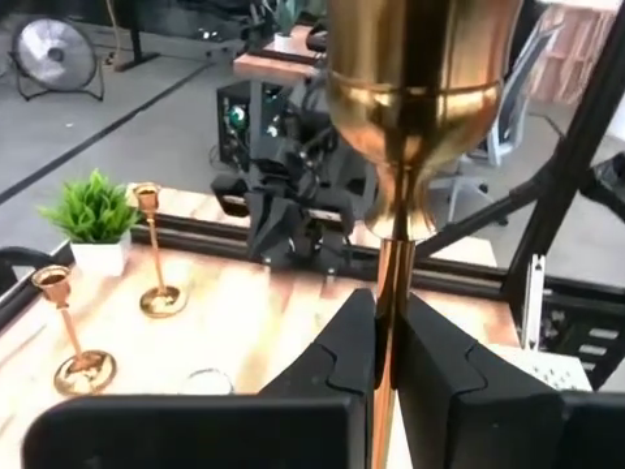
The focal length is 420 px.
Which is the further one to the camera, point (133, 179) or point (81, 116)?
point (81, 116)

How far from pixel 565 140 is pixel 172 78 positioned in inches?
191.10

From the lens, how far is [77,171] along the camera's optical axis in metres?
2.872

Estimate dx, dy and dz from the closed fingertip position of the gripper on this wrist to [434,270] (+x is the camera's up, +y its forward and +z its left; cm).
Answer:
(-4.8, 67.8, -21.3)

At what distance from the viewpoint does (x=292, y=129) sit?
0.554 metres

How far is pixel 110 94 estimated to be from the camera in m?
4.170

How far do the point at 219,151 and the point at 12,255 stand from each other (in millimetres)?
2443

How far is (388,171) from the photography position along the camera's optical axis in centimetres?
8.1

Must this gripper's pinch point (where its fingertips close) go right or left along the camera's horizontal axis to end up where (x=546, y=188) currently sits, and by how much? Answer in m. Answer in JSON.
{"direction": "right", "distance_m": 0.335}

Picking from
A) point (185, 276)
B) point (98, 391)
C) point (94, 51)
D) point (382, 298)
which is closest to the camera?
point (382, 298)

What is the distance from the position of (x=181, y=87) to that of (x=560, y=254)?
3.932 meters

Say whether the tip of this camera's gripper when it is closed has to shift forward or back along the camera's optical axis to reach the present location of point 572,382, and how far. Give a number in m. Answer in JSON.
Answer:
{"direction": "forward", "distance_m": 0.296}

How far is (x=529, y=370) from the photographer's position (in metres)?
0.417

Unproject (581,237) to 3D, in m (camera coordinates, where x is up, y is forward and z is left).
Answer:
(-0.021, 2.636, -1.777)

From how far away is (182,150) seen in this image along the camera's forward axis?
3.261 m

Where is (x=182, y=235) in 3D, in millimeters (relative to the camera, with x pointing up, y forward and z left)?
(-1, 819, 243)

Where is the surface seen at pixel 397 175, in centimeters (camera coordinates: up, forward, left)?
(1.1, 8.1, -1.7)

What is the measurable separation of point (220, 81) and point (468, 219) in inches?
183.08

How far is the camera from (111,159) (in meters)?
3.052

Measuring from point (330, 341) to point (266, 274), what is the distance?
0.693 metres

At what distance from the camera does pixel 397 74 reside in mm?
71

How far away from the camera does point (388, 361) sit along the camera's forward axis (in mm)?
95

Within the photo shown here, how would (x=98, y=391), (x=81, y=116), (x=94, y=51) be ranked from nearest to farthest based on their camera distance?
(x=98, y=391), (x=81, y=116), (x=94, y=51)

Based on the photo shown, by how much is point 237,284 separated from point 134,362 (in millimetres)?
204

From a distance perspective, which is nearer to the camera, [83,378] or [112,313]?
[83,378]

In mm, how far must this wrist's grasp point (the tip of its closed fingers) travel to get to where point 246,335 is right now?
560
